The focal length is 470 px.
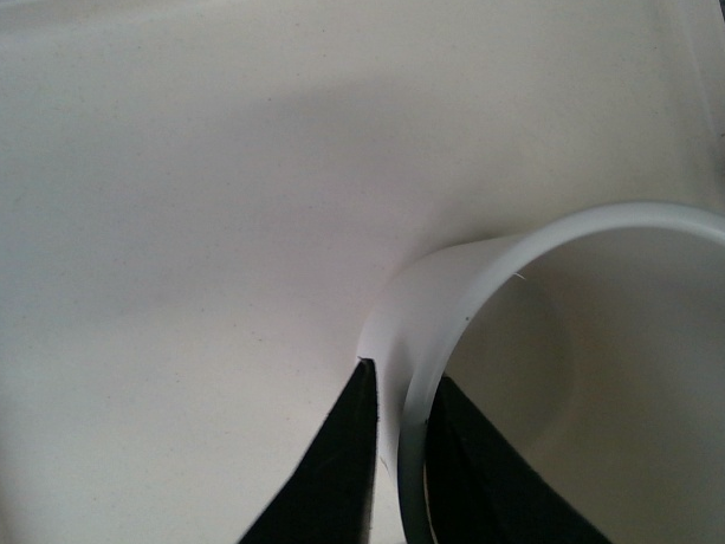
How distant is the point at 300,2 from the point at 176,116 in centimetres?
5.8

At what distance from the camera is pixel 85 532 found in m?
0.145

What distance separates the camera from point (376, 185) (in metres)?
0.163

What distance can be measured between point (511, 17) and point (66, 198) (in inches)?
6.56

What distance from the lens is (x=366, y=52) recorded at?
16.5 centimetres

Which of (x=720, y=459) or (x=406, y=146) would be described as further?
(x=406, y=146)

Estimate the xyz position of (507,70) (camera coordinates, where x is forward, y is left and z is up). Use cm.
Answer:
(17.2, -5.3, 7.3)

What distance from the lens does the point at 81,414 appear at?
146 mm

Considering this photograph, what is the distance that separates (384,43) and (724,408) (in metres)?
0.147

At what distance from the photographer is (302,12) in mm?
162

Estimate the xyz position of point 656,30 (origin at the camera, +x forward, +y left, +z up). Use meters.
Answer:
(0.182, -0.113, 0.093)

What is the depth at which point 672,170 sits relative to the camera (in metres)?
0.180

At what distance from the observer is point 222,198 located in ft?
0.511

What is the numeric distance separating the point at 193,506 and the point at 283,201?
10.4 cm

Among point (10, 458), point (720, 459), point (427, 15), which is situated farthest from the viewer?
point (427, 15)

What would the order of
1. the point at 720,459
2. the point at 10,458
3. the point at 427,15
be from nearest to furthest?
the point at 720,459 → the point at 10,458 → the point at 427,15

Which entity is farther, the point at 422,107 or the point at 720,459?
the point at 422,107

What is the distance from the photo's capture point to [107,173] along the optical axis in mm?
151

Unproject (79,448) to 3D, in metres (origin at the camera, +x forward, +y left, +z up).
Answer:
(0.146, 0.089, -0.056)

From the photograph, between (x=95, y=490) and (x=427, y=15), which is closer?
(x=95, y=490)

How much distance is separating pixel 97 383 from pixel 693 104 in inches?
9.31

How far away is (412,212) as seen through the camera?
165 millimetres

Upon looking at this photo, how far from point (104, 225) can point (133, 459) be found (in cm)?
7.6
